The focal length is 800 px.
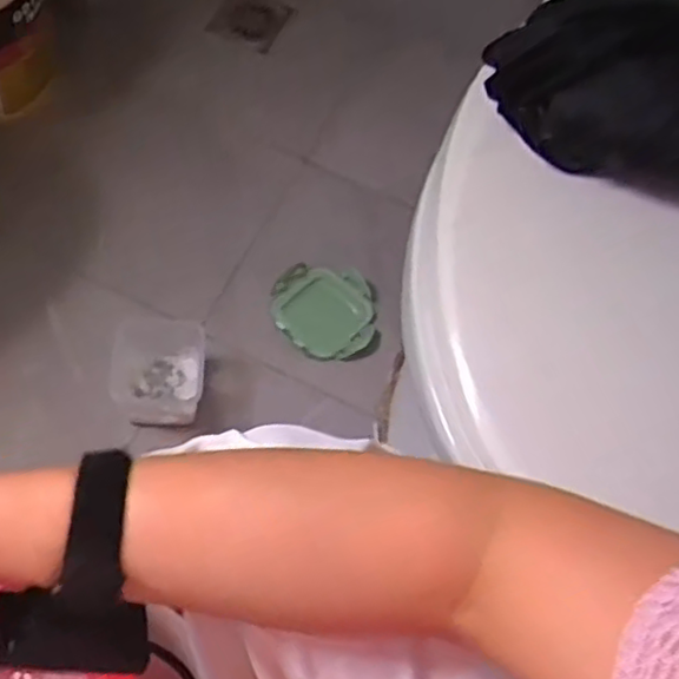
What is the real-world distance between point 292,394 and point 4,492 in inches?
26.66

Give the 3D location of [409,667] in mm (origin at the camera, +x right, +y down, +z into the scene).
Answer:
(31, 151, 369)

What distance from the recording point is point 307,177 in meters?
1.07

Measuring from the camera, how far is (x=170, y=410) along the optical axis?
891 millimetres

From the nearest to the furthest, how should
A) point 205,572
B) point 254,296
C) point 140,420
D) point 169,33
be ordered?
point 205,572, point 140,420, point 254,296, point 169,33

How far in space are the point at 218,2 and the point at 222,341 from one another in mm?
578

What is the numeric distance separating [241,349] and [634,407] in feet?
1.51

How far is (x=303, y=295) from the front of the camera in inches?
41.12

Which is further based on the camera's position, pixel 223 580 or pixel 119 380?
pixel 119 380

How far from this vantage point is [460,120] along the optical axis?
0.61 m

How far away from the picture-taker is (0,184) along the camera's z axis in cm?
97.1

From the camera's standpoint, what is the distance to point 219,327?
3.322 ft

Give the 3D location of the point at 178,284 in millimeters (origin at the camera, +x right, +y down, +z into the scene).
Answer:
(-215, -72, 1047)

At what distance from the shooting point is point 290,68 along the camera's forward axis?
119.4cm

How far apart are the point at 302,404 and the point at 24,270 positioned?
15.60 inches

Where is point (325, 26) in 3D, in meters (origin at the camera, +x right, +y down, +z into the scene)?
(-0.025, -0.442, 1.168)

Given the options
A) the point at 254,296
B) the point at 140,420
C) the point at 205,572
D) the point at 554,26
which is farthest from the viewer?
the point at 254,296

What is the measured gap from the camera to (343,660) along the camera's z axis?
0.37 meters

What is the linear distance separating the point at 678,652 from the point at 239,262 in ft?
2.75

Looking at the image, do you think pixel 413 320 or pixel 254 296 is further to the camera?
pixel 254 296

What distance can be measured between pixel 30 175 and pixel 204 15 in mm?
447

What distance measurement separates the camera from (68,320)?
1015 millimetres

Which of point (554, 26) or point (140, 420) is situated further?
point (140, 420)
